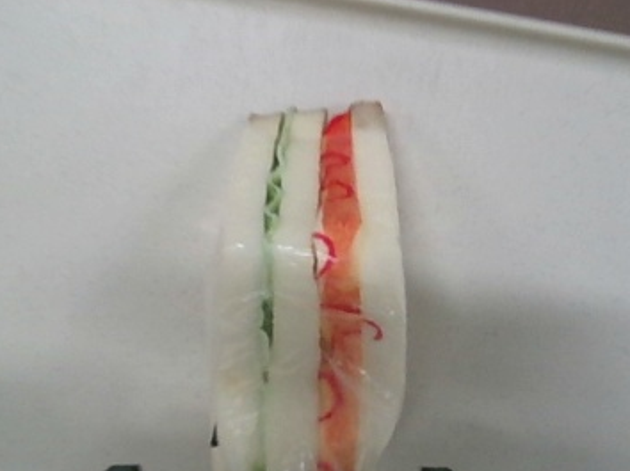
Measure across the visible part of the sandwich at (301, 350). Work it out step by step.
Actual size ≈ 5.2 cm
Opposite edges: (212, 350), (406, 350)
Size in pixels = 406 - 212 = 194 px
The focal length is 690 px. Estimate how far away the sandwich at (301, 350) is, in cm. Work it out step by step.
Distance from the camera = focal length × actual size / size in pixels = 690 × 5.2 / 194 = 18.5 cm
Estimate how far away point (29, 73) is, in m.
0.23
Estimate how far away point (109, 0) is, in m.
0.23
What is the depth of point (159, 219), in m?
0.24
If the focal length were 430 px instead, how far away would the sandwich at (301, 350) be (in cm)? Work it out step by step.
Distance from the camera = focal length × actual size / size in pixels = 430 × 5.2 / 194 = 11.5 cm
